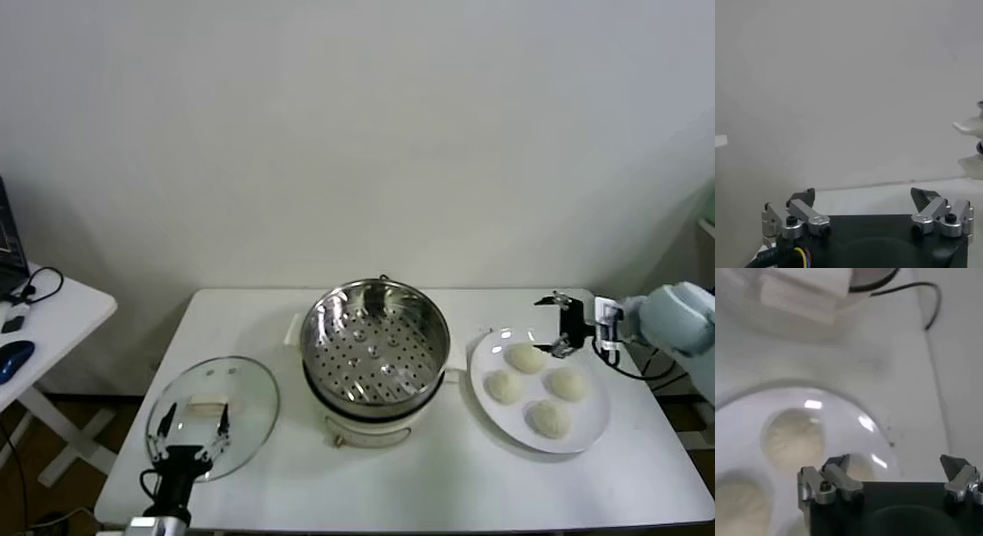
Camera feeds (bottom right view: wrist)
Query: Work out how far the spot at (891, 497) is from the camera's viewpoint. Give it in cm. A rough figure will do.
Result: Around 15 centimetres.
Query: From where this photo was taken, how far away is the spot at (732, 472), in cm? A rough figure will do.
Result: I'd estimate 32 centimetres.
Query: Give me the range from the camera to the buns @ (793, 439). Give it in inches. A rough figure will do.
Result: I'd estimate 14 inches.
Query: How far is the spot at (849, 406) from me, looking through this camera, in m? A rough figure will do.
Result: 0.39 metres or so.
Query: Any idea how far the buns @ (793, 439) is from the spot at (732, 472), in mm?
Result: ~82 millimetres
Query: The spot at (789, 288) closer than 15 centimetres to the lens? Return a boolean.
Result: false
